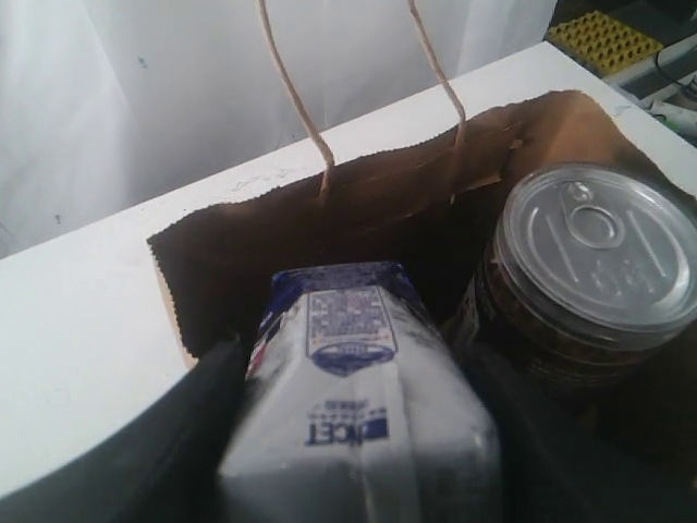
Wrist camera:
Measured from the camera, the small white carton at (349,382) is 9 cm away.
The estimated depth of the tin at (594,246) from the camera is 19 cm.
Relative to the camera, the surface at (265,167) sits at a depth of 62 cm.
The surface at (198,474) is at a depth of 9 cm.
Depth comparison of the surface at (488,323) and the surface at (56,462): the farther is the surface at (56,462).
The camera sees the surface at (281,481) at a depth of 7 cm.
